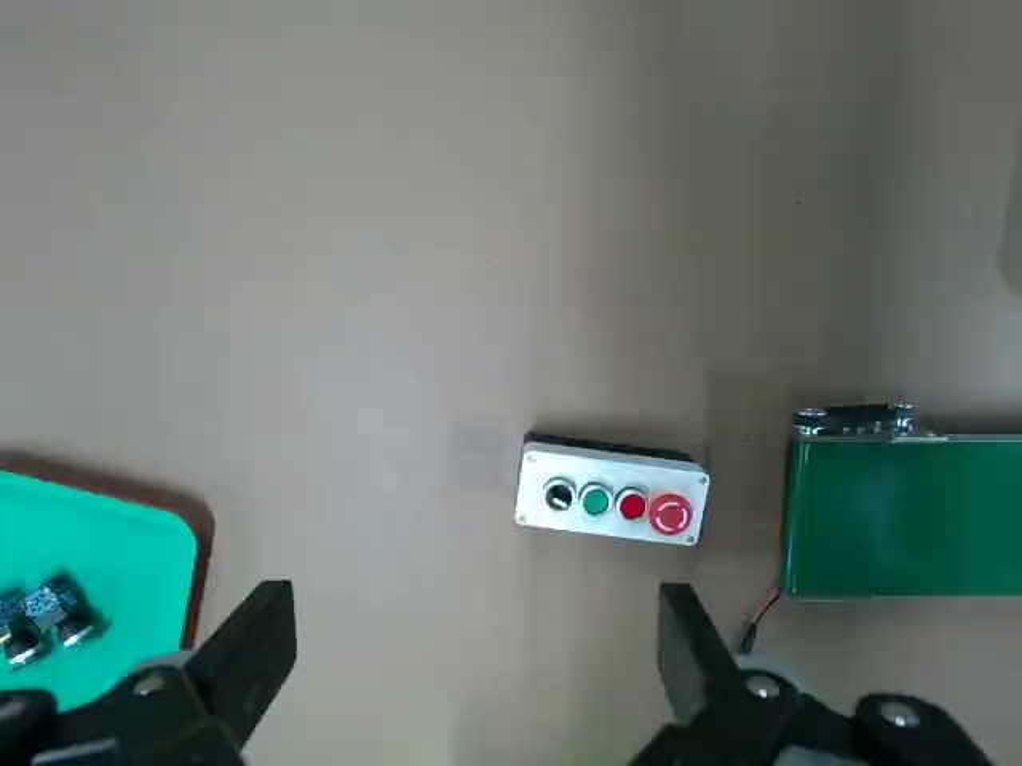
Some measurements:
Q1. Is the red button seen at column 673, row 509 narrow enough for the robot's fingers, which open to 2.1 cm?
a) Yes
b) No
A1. b

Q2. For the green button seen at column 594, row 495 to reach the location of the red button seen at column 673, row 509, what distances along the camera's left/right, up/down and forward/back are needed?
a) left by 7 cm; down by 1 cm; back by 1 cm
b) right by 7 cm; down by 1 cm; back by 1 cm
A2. b

